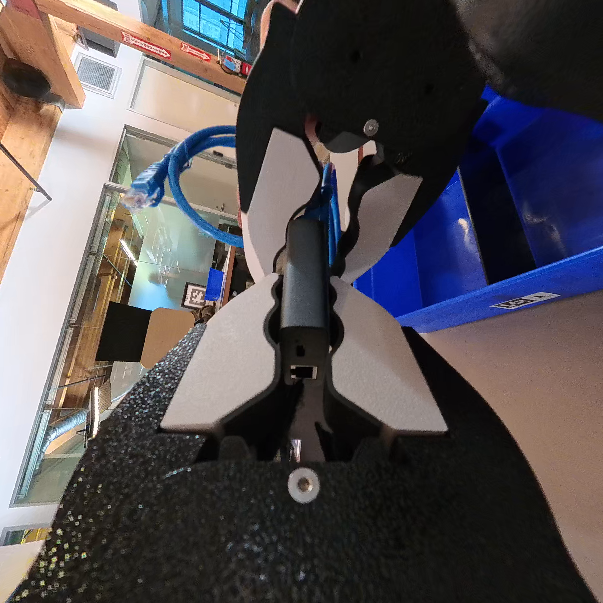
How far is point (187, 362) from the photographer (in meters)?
0.079

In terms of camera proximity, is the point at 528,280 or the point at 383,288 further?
the point at 383,288

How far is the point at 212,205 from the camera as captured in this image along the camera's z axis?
410.3 cm

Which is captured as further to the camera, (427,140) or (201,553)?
(427,140)

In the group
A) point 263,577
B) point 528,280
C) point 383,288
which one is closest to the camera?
point 263,577

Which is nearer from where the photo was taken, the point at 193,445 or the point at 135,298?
the point at 193,445

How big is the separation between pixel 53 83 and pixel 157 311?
3.914 m

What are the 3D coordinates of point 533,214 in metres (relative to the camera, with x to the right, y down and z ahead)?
(0.221, -0.083, 0.257)

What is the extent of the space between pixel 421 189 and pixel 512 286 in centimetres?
10.6

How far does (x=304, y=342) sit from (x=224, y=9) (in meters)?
6.373

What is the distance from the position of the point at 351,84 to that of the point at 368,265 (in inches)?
3.48

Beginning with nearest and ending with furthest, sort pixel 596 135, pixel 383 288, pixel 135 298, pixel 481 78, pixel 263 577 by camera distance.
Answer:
1. pixel 263 577
2. pixel 481 78
3. pixel 596 135
4. pixel 383 288
5. pixel 135 298

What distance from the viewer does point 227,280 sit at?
5.472ft

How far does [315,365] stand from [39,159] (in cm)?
478.3

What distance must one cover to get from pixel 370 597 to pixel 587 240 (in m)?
0.299

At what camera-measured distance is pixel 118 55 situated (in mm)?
3841

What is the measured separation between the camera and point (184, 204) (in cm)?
15.3

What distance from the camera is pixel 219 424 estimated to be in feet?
0.208

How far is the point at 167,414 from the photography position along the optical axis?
0.065m

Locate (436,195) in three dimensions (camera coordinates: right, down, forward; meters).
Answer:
(0.066, -0.052, 0.131)

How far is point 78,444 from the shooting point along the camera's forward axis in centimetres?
350.8

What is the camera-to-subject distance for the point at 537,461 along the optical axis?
22.7 centimetres

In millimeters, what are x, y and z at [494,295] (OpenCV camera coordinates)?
(141, -4, 197)
